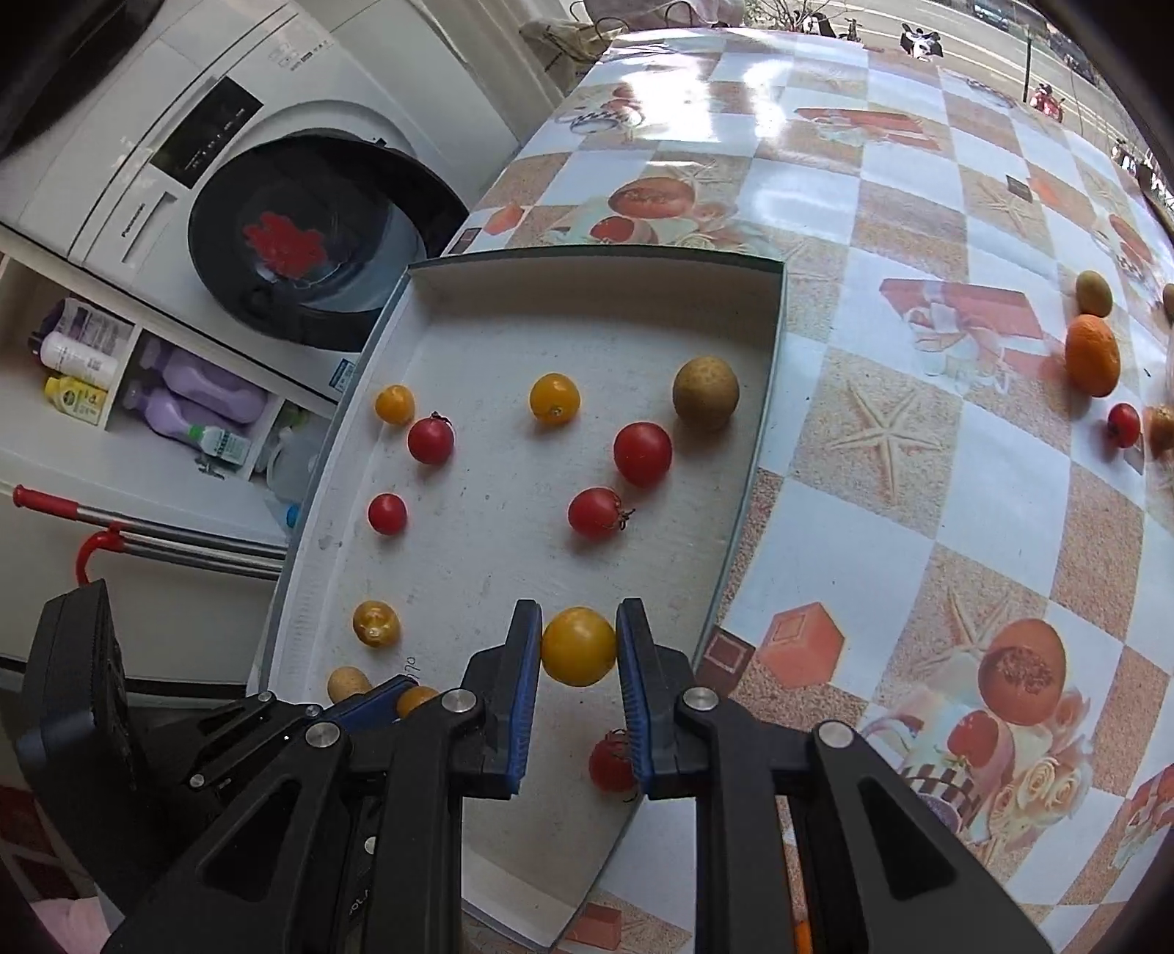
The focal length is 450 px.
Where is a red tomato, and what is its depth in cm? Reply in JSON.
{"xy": [642, 448], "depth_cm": 16.1}
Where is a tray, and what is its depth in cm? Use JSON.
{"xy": [470, 329], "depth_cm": 23.7}
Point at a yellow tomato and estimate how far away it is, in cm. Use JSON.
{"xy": [577, 641], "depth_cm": 11.4}
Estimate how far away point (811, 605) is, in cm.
14.4
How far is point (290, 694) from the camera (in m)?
0.218
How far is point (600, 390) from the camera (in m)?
0.194
